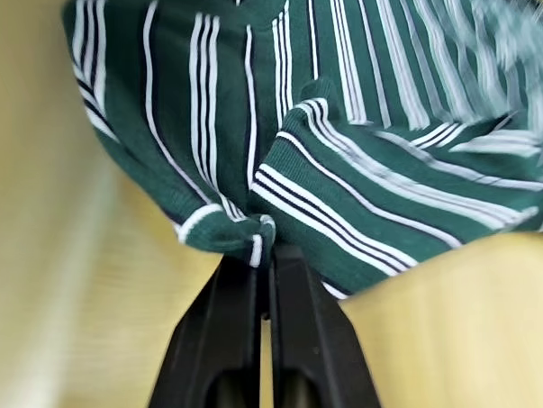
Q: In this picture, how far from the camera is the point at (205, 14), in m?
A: The range from the camera to the point at (205, 14) is 0.150 meters.
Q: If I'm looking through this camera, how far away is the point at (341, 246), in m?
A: In camera coordinates, the point at (341, 246) has a depth of 0.122 meters.
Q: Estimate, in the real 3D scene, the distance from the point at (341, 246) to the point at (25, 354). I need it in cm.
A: The actual distance between the point at (341, 246) and the point at (25, 354) is close to 12.1 centimeters.
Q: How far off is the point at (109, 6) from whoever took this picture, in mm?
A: Seen from the camera, the point at (109, 6) lies at a depth of 130 millimeters.
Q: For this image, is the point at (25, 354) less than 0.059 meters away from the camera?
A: No.
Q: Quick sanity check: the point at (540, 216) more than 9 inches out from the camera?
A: No.
